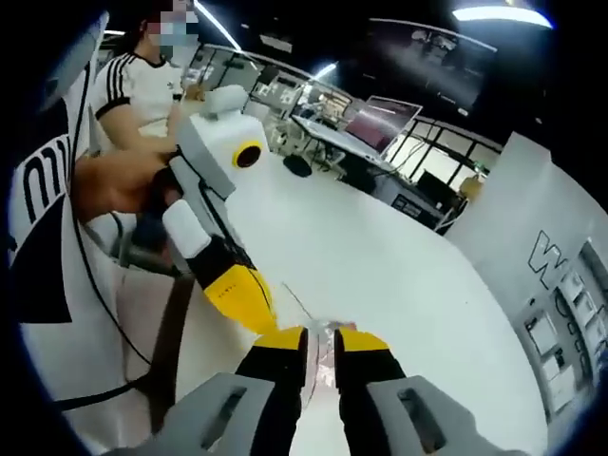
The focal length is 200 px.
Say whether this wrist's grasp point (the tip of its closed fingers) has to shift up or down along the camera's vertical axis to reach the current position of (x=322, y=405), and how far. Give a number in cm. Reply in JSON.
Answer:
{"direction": "down", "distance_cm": 8.0}

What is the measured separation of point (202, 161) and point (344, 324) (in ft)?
0.689

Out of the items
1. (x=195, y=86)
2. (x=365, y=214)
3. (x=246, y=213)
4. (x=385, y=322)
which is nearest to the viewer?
(x=385, y=322)

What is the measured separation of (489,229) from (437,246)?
2.115 metres

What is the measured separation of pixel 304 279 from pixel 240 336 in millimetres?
108

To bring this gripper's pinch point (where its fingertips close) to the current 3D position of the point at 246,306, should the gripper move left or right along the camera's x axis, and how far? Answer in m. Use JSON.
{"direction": "left", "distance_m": 0.056}

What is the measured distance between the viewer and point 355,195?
656 millimetres

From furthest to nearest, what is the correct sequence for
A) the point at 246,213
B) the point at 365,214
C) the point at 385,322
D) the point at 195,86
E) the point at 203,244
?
1. the point at 195,86
2. the point at 365,214
3. the point at 246,213
4. the point at 385,322
5. the point at 203,244

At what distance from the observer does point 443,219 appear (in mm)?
2425

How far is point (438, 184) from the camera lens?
3.205 m

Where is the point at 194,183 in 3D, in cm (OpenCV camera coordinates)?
(-9.1, -4.1, 12.8)

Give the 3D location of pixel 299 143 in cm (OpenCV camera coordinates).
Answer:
(-35.3, -207.9, 410.4)

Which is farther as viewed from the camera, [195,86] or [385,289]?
[195,86]

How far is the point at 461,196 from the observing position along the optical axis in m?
2.151

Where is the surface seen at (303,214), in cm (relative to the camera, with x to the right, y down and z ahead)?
(-2.2, -4.4, 36.7)

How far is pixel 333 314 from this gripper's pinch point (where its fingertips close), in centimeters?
9.0

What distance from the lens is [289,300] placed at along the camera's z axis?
0.657ft

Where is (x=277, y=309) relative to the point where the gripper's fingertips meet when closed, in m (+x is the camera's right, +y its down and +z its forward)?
(-0.048, 0.013, 0.057)

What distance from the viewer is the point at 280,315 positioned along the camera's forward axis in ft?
0.590

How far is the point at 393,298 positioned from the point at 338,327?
0.441ft

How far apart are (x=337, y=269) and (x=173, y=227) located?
0.730 ft

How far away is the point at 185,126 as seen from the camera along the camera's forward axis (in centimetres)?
12.0

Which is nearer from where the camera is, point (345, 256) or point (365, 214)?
point (345, 256)

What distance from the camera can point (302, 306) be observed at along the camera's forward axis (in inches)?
7.97

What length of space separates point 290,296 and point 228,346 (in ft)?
0.287

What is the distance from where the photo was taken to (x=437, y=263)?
1.827ft

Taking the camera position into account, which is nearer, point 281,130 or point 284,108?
point 281,130
